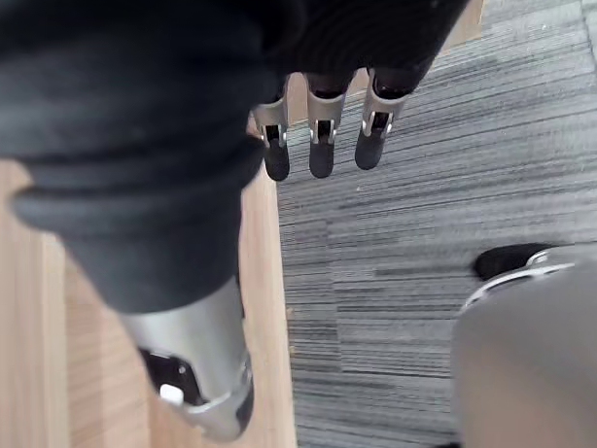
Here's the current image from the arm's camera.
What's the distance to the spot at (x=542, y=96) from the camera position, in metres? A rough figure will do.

0.50 metres.

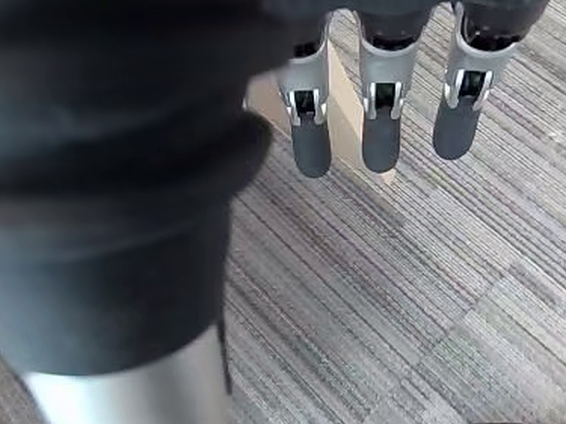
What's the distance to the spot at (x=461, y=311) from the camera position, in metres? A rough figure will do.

0.52 metres.

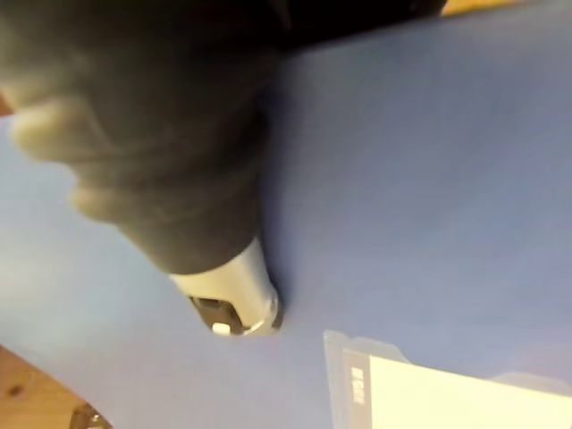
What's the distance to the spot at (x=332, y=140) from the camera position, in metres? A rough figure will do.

0.15 metres.

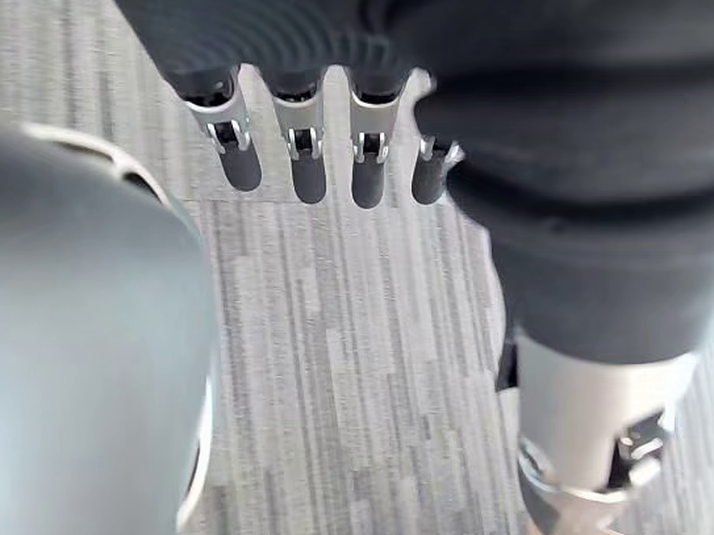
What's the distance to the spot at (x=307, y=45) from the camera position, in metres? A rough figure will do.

0.07 metres.

